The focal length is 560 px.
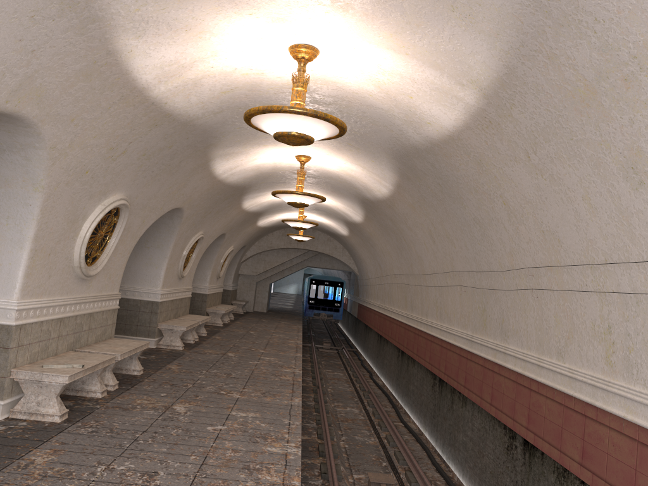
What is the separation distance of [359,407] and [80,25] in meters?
11.2

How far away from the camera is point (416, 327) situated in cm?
1230

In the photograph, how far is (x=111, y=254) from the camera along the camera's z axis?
806 centimetres

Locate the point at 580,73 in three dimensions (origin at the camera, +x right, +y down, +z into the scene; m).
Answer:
(1.69, -1.12, 3.69)

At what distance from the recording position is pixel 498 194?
6155 mm

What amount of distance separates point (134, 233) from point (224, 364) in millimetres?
3192

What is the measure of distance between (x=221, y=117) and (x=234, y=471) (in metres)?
4.41

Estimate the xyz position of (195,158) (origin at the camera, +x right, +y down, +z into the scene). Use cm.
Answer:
(-198, -130, 867)

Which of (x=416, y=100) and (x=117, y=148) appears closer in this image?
(x=416, y=100)

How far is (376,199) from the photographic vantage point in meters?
11.6

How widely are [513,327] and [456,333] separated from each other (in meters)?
2.46

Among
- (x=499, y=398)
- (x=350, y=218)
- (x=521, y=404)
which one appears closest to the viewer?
(x=521, y=404)

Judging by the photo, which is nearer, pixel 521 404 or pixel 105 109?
pixel 105 109

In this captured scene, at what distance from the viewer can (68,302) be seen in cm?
713

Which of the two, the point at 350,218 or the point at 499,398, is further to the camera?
the point at 350,218

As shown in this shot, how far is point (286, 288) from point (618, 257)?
5833 cm

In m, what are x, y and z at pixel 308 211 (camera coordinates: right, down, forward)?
(-0.51, -1.04, 18.59)

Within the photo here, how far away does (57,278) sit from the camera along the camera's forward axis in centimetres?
675

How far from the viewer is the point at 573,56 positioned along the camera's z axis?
3635 millimetres

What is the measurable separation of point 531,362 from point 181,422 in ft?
13.1

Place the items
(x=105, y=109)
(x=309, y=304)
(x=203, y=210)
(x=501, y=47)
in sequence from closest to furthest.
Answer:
(x=501, y=47), (x=105, y=109), (x=203, y=210), (x=309, y=304)

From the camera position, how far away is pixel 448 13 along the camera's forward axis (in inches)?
162

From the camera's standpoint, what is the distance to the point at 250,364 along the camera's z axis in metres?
11.1
